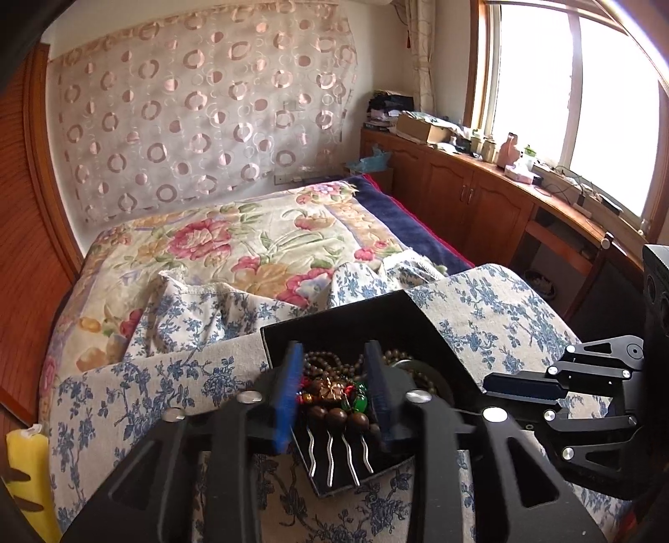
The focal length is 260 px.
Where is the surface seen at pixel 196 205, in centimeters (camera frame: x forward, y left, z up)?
(168.2, 103.7, 59.3)

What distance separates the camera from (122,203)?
52.89 inches

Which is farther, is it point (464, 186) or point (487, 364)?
point (464, 186)

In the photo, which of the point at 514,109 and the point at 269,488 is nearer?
the point at 269,488

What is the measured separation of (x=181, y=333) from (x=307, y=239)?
54.8 cm

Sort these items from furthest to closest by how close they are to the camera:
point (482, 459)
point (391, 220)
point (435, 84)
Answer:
point (435, 84), point (391, 220), point (482, 459)

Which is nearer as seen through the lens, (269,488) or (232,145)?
(269,488)

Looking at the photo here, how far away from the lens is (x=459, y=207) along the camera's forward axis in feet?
4.359

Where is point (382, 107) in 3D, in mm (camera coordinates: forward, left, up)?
(1651, -382, 1388)

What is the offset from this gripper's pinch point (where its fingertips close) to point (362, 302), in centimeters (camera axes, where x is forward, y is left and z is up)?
(7.8, -2.3, 2.0)

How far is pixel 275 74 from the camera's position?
1.319 m

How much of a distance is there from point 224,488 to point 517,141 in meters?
1.699

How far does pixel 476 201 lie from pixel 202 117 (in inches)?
71.24

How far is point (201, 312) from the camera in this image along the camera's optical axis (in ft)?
1.973

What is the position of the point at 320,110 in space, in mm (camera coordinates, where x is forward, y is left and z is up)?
(1622, 106, 1308)

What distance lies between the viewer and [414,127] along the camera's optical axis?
4.668ft

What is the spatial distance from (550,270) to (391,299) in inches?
64.35

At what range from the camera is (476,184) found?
1166 mm

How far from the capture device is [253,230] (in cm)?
95.8

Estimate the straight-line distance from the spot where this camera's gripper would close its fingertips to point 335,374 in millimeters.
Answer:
87

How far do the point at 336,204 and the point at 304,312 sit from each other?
0.685 m

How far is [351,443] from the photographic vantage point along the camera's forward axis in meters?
0.135

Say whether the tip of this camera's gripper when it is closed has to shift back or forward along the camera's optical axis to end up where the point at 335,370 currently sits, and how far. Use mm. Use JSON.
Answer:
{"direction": "forward", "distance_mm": 81}

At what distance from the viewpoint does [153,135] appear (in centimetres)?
119.9

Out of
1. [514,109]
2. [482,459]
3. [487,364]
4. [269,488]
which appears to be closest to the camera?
[482,459]

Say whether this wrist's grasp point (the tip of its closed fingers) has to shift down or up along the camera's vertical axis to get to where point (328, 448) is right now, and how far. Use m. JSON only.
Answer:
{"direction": "down", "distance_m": 0.062}

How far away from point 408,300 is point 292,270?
584 mm
